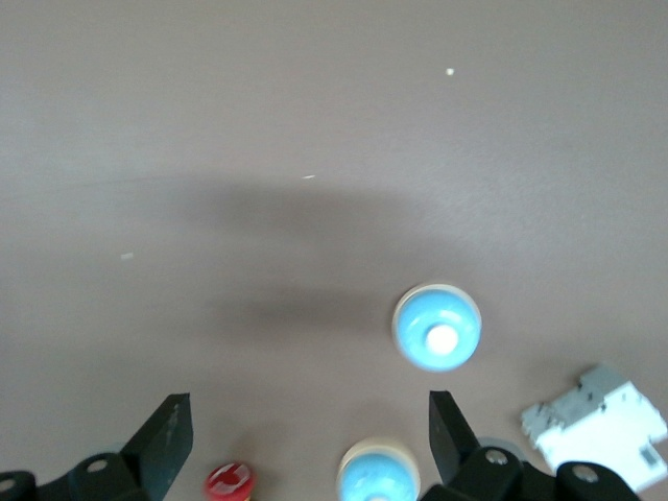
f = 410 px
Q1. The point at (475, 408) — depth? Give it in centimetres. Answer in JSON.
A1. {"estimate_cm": 31.6}

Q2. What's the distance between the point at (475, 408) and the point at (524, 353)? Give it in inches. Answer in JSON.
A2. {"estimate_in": 2.3}

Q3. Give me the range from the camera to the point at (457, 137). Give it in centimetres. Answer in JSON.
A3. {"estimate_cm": 29.4}

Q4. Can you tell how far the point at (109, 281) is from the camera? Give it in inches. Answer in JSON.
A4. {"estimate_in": 13.4}

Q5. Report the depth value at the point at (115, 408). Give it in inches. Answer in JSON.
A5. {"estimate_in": 14.0}

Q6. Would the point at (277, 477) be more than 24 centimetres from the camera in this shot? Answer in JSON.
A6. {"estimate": true}

